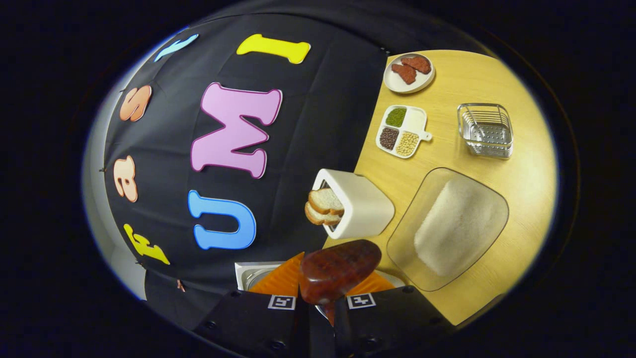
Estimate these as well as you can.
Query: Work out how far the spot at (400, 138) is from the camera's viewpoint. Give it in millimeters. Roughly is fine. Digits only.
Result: 373
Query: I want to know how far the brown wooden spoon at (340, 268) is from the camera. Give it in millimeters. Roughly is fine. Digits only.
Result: 66
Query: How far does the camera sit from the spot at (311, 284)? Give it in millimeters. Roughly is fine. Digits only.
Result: 61
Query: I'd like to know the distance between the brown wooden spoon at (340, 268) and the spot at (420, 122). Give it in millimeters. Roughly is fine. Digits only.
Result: 410
